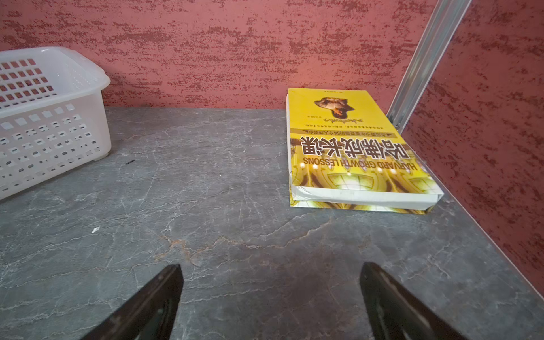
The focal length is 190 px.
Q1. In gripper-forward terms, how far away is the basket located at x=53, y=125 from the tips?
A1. 15.3 cm

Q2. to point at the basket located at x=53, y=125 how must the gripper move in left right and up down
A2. Left by 25.3 cm, up by 2.9 cm

